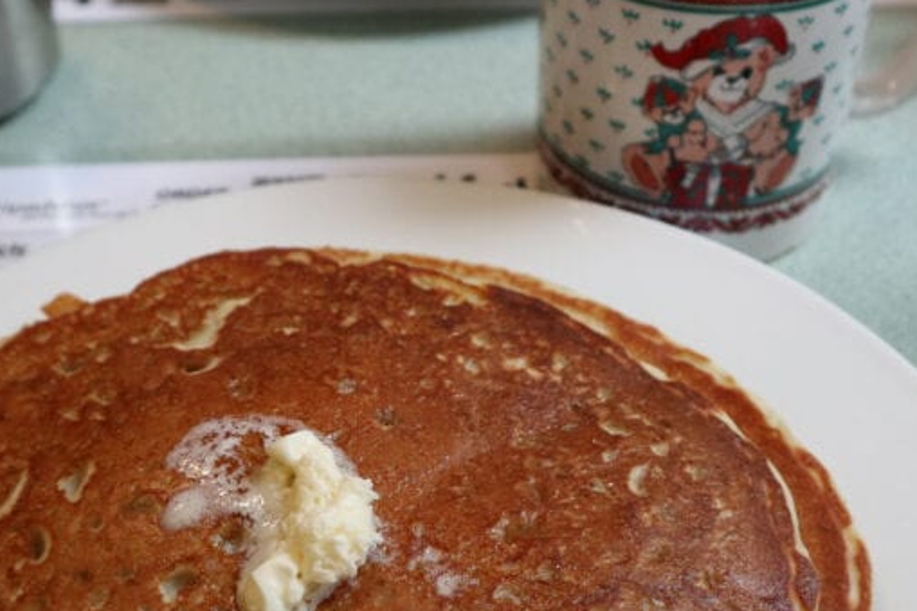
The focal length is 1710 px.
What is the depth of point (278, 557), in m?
0.279
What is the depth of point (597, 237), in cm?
36.1
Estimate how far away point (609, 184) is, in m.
0.382
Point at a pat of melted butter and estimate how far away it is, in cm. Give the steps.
Position in the image: (280, 512)
Edge pixels: (209, 422), (335, 588)
Size in the image = sqrt((335 - 209)^2 + (588 - 422)^2) = 208 px
True size ≈ 3.5 cm
Depth = focal length * true size / size in the image = 1710 * 3.5 / 208 = 28.8 cm
